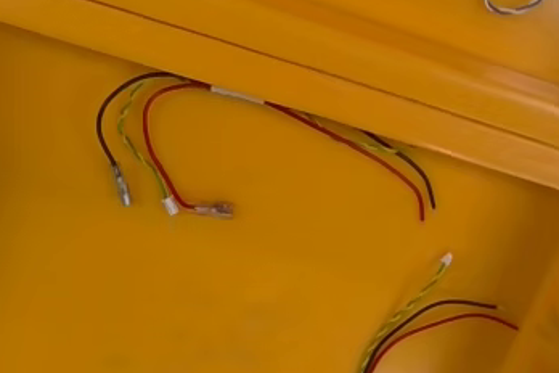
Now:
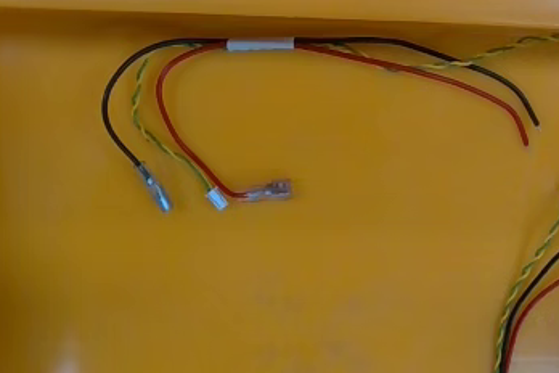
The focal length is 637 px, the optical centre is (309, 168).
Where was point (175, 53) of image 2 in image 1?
[167, 84]
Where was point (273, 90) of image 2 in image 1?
[238, 132]
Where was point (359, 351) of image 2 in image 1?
[252, 349]
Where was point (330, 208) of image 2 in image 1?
[258, 233]
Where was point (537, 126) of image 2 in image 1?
[433, 208]
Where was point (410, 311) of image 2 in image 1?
[301, 326]
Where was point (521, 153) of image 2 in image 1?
[416, 226]
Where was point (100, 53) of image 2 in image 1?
[104, 67]
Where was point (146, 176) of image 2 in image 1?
[118, 174]
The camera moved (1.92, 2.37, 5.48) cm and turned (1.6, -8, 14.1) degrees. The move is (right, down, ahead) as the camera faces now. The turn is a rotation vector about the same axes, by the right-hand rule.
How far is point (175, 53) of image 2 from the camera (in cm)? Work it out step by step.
In image 1: (167, 84)
Lens distortion: small
Without the rotation = (167, 84) rotated by (-1.6, 8, -14.1) degrees = (244, 129)
Parallax in y = 129 - 53 = 76 px
Pixels from centre = 129 - 168 = -39 px
Depth = (focal length * move down - pixels from centre * move ahead) / parallax = (637 * 2.37 - (-39) * 5.48) / 76 = (1509.69 - (-213.72)) / 76 = 1723.41 / 76 = 22.7 cm
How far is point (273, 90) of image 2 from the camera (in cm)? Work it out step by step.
In image 1: (238, 132)
Lens distortion: small
Without the rotation = (238, 132) rotated by (-1.6, 8, -14.1) degrees = (322, 157)
Parallax in y = 157 - 90 = 67 px
Pixels from centre = 157 - 168 = -11 px
Depth = (focal length * move down - pixels from centre * move ahead) / parallax = (637 * 2.37 - (-11) * 5.48) / 67 = (1509.69 - (-60.28)) / 67 = 1569.97 / 67 = 23.4 cm
